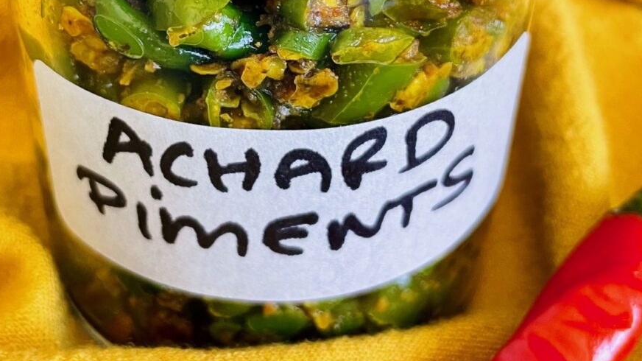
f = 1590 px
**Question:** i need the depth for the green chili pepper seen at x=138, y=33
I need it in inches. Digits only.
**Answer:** 7.5

